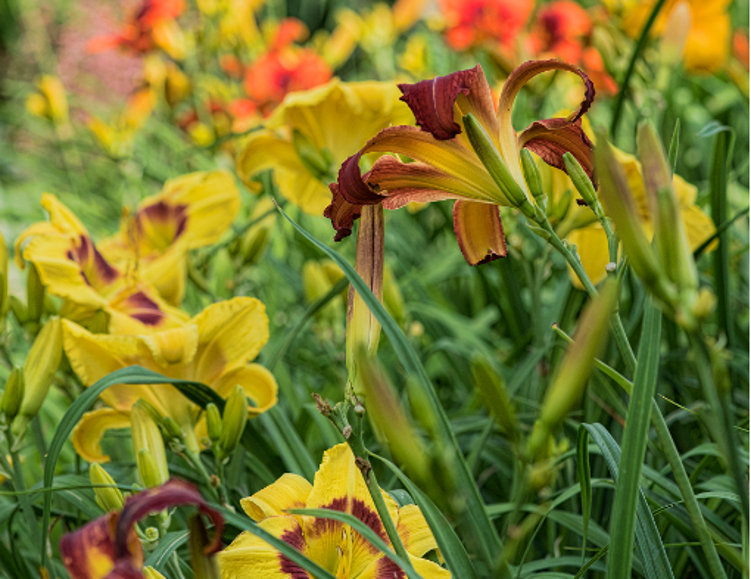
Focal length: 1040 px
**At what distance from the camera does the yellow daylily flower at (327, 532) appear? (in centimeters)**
51.4 centimeters

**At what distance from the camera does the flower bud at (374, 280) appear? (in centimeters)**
48.4 centimeters

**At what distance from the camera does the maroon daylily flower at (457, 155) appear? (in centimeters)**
49.8 centimeters

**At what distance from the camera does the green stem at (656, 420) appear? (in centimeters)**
45.1 centimeters

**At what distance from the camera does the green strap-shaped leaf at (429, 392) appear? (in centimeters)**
48.4 centimeters

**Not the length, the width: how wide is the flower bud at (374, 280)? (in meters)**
0.015 meters

